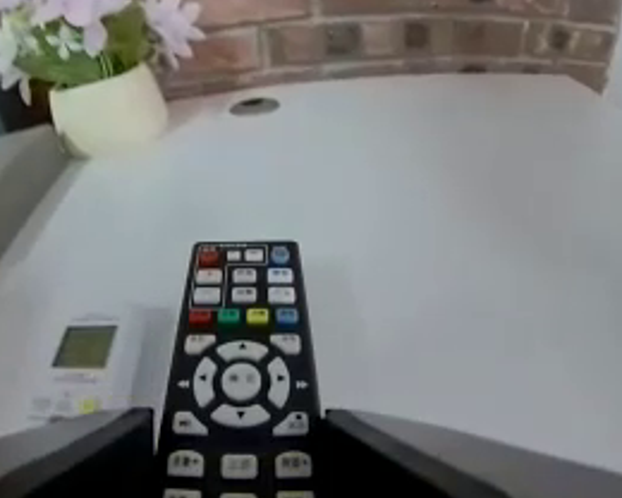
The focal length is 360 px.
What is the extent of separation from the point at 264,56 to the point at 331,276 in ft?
1.133

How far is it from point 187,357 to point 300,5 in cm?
44.1

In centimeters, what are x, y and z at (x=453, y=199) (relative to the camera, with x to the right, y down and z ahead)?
(10.7, -3.6, 27.0)

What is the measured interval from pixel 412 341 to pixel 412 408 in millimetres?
37

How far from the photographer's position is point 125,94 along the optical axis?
12.26 inches

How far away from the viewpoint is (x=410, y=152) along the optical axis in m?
0.318

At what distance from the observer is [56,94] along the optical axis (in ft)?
0.962

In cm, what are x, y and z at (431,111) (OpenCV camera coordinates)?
(13.6, -14.9, 38.3)

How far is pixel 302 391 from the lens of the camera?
10.3 centimetres

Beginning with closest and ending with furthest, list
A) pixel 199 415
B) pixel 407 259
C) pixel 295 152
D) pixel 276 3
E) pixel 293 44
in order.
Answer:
pixel 199 415, pixel 407 259, pixel 295 152, pixel 276 3, pixel 293 44

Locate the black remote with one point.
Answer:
[235, 456]

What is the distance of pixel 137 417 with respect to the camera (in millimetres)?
83

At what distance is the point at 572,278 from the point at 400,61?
362mm

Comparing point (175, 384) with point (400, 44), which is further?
point (400, 44)

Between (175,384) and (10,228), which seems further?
(10,228)

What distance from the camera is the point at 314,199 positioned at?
0.268m

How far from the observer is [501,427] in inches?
6.01

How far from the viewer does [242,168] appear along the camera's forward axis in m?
0.303
